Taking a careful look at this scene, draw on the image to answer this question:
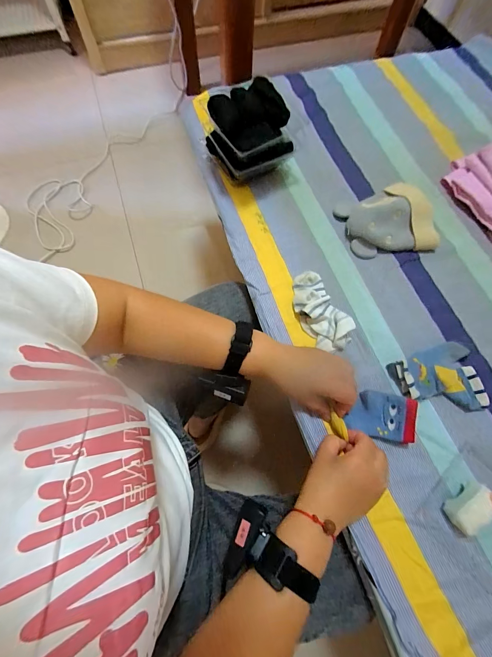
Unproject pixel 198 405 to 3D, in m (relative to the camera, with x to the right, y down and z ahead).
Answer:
(-0.081, 0.131, 0.487)

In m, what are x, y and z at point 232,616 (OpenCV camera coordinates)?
(-0.013, 0.275, 0.275)

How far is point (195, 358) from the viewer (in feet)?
1.176

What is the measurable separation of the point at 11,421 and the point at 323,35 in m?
2.280

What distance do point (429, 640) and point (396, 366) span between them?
0.297 metres

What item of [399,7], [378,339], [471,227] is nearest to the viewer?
[378,339]

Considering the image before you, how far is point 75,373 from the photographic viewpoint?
208 mm

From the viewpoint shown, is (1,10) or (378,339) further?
(1,10)

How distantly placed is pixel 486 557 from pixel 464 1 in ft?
7.105

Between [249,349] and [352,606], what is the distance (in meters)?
0.317

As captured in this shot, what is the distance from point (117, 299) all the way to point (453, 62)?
985mm

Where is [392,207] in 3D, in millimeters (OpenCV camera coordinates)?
(246, -203, 484)

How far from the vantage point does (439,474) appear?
367mm

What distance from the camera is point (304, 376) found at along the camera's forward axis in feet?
1.188

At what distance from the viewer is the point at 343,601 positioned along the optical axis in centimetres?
33.3

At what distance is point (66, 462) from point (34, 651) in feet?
0.276

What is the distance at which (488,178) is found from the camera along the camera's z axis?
52.7 centimetres

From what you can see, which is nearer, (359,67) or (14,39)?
(359,67)

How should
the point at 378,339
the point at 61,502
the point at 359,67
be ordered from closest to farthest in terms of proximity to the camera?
1. the point at 61,502
2. the point at 378,339
3. the point at 359,67

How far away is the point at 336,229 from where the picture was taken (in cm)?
53.0

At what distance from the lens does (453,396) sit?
16.05 inches

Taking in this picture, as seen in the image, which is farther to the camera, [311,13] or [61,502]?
[311,13]

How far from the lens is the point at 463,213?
0.540m
